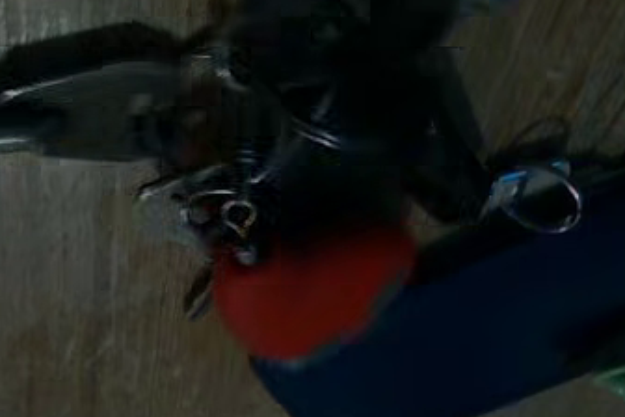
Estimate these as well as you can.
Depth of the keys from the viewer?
About 127 mm.
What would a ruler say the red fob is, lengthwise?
Roughly 37 mm.
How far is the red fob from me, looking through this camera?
135 mm, roughly.
